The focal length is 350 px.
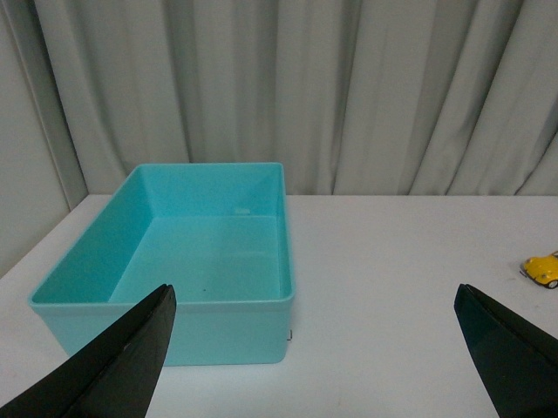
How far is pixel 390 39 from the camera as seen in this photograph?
1.705 feet

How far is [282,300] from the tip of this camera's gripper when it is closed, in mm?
210

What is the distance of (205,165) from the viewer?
1.837ft

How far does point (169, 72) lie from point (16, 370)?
435 mm

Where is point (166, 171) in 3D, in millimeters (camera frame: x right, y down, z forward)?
(-183, -69, 565)

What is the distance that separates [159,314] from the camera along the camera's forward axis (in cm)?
8.9

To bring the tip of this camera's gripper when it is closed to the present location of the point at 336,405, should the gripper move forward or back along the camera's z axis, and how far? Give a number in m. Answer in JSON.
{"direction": "forward", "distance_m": 0.229}

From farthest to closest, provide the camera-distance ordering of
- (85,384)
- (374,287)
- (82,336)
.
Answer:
(374,287), (82,336), (85,384)

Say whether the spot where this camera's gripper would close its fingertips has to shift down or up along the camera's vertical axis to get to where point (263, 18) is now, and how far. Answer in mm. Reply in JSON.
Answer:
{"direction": "up", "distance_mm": 314}

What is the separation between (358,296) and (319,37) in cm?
38.2

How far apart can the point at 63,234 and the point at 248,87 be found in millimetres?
397

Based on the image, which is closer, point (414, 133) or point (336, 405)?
point (336, 405)

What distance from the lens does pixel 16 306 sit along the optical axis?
431 millimetres

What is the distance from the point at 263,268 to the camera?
49.0cm

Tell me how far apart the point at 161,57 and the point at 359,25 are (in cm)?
30.1

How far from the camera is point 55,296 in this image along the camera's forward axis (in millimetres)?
342

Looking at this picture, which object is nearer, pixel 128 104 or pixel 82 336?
pixel 82 336

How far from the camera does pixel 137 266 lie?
49.6cm

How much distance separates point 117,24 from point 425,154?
0.55 metres

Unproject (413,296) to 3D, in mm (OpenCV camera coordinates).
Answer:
(178, 109, 457)

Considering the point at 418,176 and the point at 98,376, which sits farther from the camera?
the point at 418,176

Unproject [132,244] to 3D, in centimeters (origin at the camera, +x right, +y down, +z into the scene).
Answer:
(-21.8, 4.5, 52.0)

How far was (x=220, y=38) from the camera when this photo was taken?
20.37 inches

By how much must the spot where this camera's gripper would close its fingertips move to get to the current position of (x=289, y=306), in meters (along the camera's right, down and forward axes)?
(0.001, 0.060, 0.207)

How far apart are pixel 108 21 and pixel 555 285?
741 mm

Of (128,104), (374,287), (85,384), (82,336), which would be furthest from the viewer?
(128,104)

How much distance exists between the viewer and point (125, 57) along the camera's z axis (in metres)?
0.54
